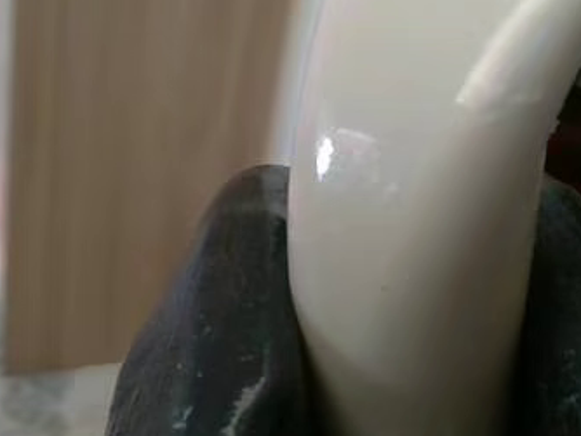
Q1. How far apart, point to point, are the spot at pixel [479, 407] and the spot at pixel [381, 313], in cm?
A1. Looks like 1.3 cm.

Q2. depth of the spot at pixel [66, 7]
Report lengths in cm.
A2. 99.9 cm from the camera.

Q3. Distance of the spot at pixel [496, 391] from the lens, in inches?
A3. 2.4 in from the camera.

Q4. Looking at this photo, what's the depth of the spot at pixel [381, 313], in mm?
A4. It's roughly 57 mm from the lens.

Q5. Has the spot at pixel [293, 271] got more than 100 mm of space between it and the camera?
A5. Nope

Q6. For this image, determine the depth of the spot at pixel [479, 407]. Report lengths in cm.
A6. The spot at pixel [479, 407] sits about 6.1 cm away.

